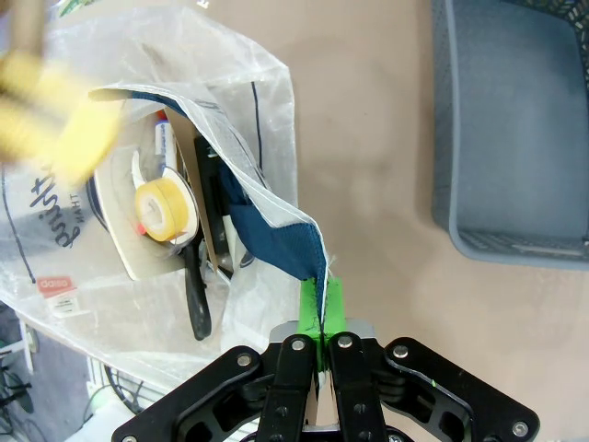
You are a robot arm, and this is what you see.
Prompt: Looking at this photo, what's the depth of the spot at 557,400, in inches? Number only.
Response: 12.3

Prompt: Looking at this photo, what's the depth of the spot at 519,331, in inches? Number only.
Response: 12.7

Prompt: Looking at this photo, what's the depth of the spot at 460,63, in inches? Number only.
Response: 12.6

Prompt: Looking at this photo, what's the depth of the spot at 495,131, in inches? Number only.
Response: 12.5

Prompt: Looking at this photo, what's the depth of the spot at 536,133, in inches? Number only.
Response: 12.1

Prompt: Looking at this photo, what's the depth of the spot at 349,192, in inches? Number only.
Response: 14.0

